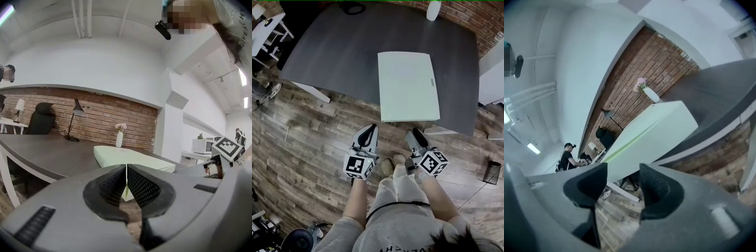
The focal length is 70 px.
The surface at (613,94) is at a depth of 1004 mm.
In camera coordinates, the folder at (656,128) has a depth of 120 mm.
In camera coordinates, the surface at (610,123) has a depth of 1294 mm.
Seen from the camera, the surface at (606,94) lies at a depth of 1044 mm.
